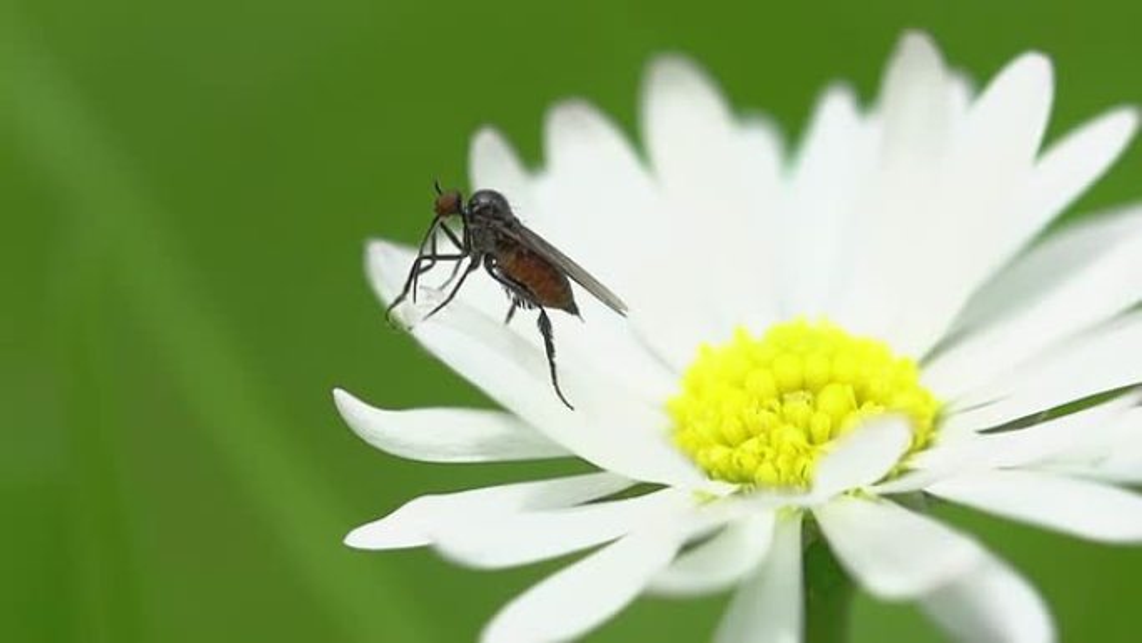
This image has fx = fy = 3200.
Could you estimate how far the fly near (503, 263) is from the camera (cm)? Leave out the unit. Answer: 8.6
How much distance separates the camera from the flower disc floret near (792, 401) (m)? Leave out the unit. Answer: 0.085
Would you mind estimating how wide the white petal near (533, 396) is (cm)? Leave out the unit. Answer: 0.3
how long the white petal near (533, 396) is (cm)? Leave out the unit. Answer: 1.0
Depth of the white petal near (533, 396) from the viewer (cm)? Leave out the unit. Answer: 8.0
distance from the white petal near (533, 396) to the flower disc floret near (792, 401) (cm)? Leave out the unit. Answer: 0.8
